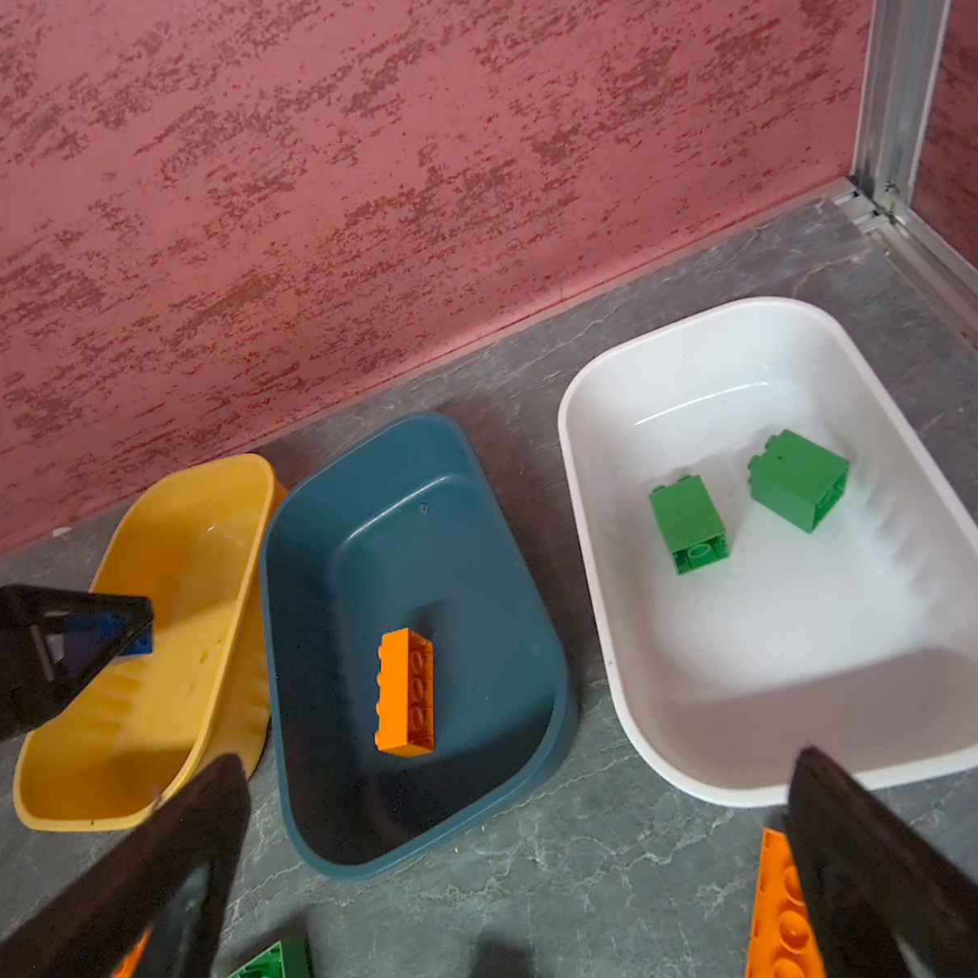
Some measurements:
> If you swept your eyes down from the top edge of the picture, which of the orange brick seen at (407, 738) or the square green brick seen at (798, 473) would you come to first?
the square green brick
> If y counts upward from the bottom of the image, does min(y of the orange brick seen at (407, 738), y of the square green brick seen at (798, 473)) equal the y of the orange brick seen at (407, 738)?
yes
> Gust hitting the white container seen at (857, 640) on its outward-facing side: would it move right or left in the photo?
left
